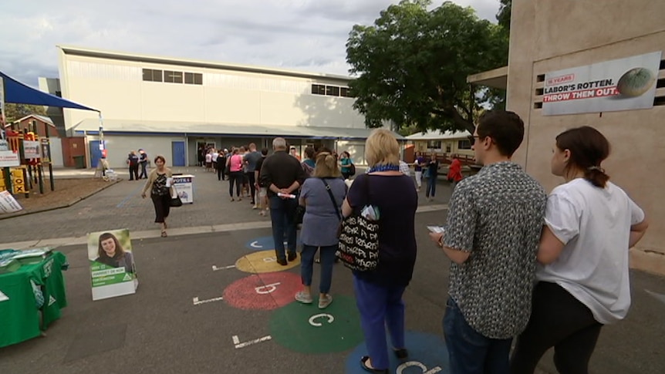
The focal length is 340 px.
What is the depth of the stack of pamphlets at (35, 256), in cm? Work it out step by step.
Edges: (13, 257), (52, 252)
Actual span ≈ 38.4 cm
Span in pixels = √((52 − 13)² + (257 − 252)²) = 39 px
Depth = focal length × actual span / span in pixels = 340 × 38.4 / 39 = 334.8 cm
